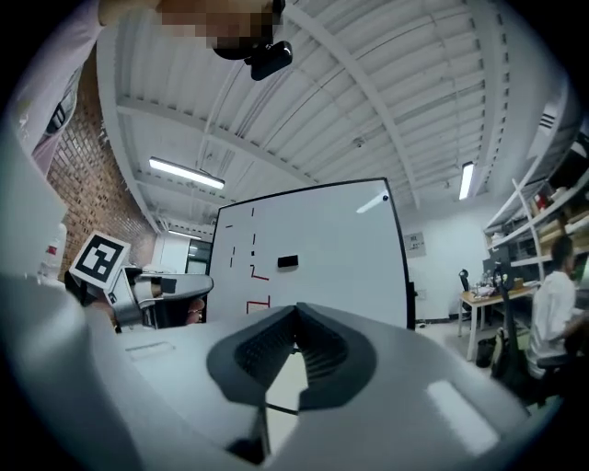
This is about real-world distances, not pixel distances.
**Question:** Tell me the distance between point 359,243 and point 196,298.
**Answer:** 659 mm

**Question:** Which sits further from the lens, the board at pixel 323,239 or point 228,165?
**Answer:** Point 228,165

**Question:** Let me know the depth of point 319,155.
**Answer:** 2001 mm

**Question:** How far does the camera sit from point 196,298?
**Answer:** 158 mm

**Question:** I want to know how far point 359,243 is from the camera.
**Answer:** 641 mm

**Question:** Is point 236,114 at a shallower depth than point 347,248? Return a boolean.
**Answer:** False

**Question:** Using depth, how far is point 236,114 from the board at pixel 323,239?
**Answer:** 1857 mm

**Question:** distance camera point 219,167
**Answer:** 2159 mm

